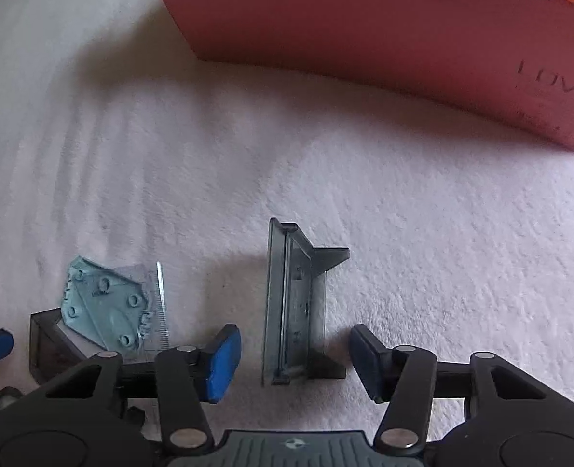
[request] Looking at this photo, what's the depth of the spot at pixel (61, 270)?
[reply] 20.9 centimeters
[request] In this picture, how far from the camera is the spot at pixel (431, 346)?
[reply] 14.9 centimeters
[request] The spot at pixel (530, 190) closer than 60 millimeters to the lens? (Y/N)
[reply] N
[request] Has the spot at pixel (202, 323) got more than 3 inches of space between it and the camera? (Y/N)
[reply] Y
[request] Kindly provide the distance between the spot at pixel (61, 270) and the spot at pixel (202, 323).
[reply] 11.7 centimeters
